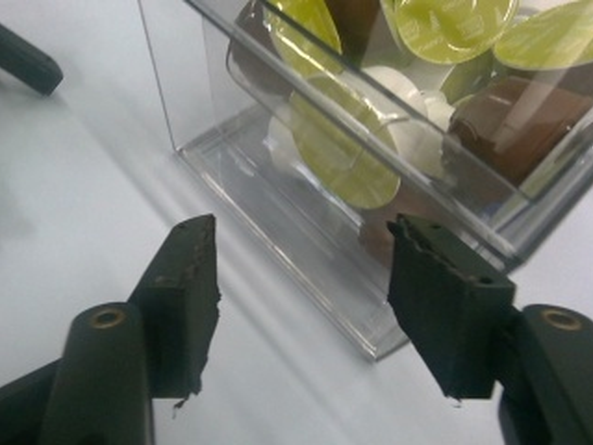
(1) Tell me how far it is between pixel (80, 25) and pixel (113, 158). Measure in mm. Leave out the unit.
Solution: 128
(2) Between pixel (503, 264) and pixel (126, 342), how far is it? Measure in mm. Leave out the unit.
Solution: 66
(3) Estimate depth: pixel (378, 323). Measure in mm. Leave out the unit.
Solution: 190
(4) Please compare pixel (113, 158) and pixel (60, 38) and say which is nearer to the camera.
Solution: pixel (113, 158)
(5) How far is pixel (80, 25) from me, looking through this camera? Measure in mm. Leave out the unit.
Solution: 277
